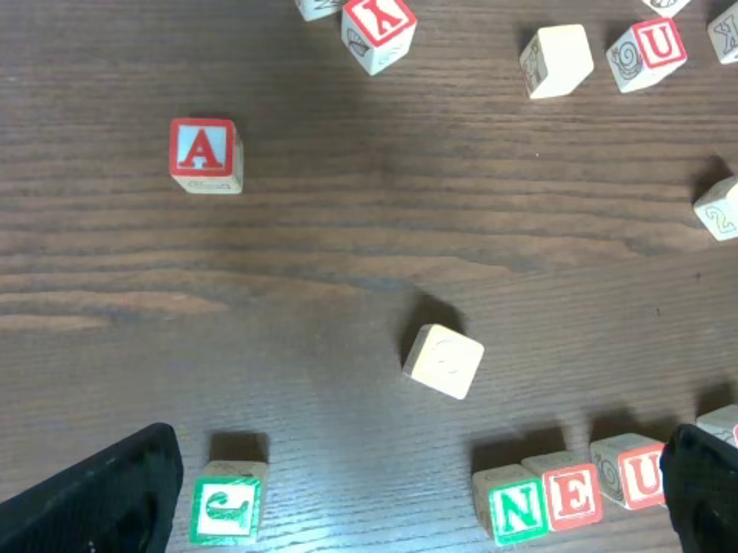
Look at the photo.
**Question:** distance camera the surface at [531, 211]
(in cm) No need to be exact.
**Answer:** approx. 30 cm

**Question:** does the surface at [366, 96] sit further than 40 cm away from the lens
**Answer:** no

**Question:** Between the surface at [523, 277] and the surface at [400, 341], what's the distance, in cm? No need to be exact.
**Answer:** approx. 8 cm

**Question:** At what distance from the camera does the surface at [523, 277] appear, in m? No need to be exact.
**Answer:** approx. 0.29 m

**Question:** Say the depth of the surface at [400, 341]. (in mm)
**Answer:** approx. 282 mm

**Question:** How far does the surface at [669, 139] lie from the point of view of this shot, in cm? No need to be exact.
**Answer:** approx. 31 cm

